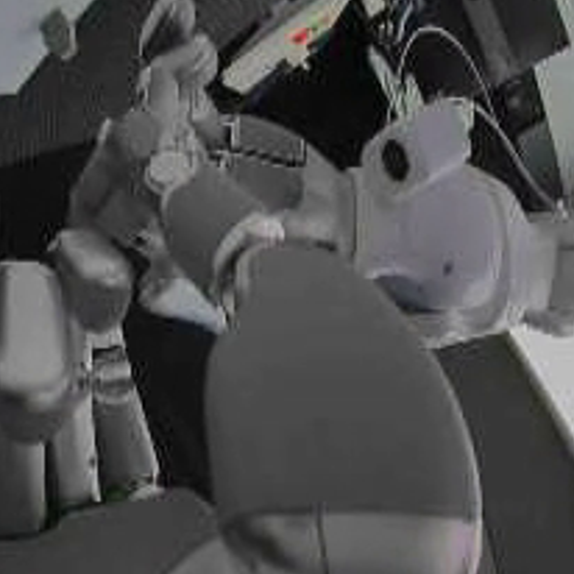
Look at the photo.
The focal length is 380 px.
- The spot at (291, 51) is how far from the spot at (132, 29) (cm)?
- It comes to 133.7 centimetres.
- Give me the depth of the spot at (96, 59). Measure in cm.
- About 29.7 centimetres from the camera.
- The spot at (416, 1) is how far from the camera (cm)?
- Somewhere near 94.5 centimetres.
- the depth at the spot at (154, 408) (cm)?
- It's 107.5 centimetres away.
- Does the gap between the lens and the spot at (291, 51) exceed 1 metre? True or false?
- true
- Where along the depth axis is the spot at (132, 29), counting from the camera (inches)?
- I'd say 11.8 inches.
